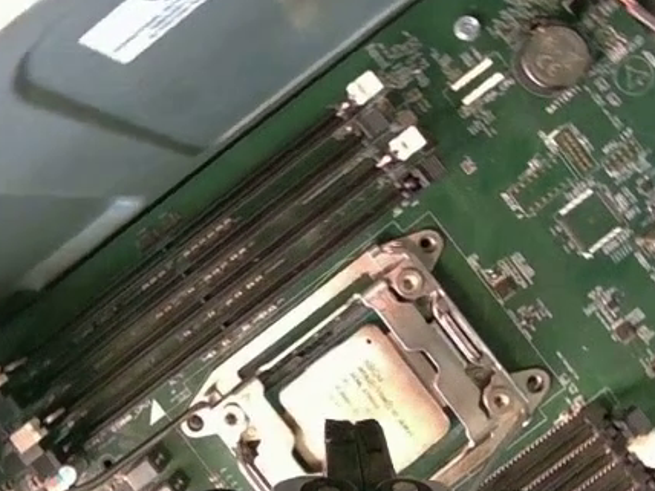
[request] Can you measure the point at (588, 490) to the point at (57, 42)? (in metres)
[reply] Around 0.193 m.
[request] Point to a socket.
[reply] (215, 276)
